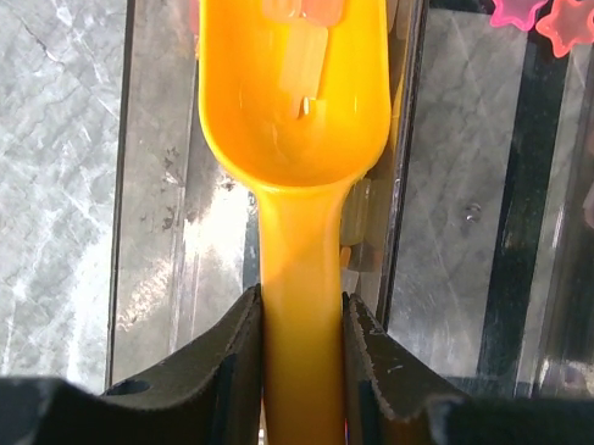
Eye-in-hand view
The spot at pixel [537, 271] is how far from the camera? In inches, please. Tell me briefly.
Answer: Maybe 7.5 inches.
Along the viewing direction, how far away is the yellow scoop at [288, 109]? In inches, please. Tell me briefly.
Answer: Looks like 6.4 inches.
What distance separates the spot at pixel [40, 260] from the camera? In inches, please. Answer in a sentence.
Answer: Its depth is about 8.2 inches.
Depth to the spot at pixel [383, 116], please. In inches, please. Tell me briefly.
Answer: 5.7 inches.
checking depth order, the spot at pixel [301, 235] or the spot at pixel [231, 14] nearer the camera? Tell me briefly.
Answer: Looks like the spot at pixel [301, 235].
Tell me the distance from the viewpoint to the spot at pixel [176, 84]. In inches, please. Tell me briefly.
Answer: Looks like 7.7 inches.
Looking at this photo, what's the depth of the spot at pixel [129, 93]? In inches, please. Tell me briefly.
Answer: Estimated at 7.8 inches.
